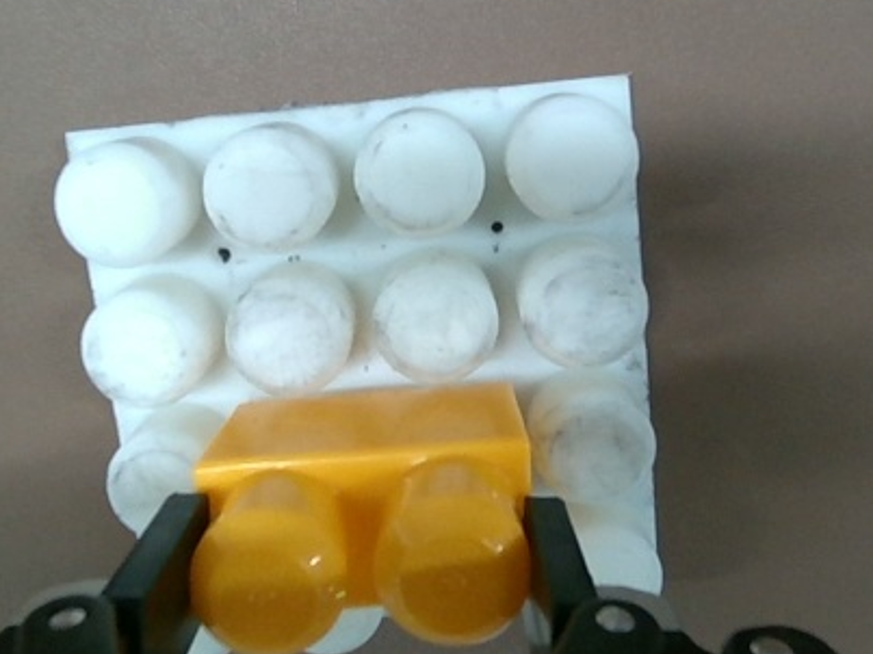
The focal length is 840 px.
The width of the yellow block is 2.2 inches.
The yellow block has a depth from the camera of 6.2 inches.
